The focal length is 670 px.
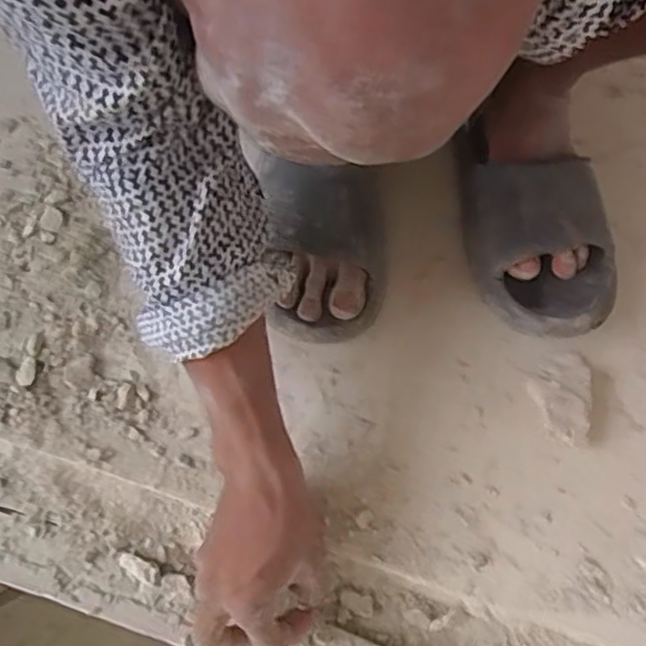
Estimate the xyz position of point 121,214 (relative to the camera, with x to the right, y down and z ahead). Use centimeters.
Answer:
(-11.6, -6.2, 38.3)

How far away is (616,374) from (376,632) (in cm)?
29.8

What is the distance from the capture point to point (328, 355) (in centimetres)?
56.4

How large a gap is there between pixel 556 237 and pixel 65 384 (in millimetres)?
424

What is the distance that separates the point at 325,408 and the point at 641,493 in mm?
264

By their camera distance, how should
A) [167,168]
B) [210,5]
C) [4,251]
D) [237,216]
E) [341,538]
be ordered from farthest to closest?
[4,251] → [341,538] → [237,216] → [167,168] → [210,5]

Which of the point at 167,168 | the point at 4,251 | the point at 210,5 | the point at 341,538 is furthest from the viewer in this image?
the point at 4,251

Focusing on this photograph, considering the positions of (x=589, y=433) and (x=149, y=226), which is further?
(x=589, y=433)

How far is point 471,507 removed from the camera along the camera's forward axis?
1.733 feet

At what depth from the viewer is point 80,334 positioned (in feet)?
1.871

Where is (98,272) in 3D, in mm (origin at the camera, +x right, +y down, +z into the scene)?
(-199, -45, 590)

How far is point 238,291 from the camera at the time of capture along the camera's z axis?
40.9 cm

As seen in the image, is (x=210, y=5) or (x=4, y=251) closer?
(x=210, y=5)

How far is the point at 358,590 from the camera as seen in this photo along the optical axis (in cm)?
55.9

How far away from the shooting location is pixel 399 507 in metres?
0.532

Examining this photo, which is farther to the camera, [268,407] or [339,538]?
[339,538]

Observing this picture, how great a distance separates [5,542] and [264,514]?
10.27 inches

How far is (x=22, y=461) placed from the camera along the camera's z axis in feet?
1.836

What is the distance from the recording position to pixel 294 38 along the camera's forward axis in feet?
0.595

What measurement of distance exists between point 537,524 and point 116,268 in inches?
16.37

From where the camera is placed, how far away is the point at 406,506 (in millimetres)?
532

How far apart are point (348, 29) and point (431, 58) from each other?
0.024 meters

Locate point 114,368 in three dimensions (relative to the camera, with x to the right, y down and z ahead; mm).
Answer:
(-177, 39, 564)
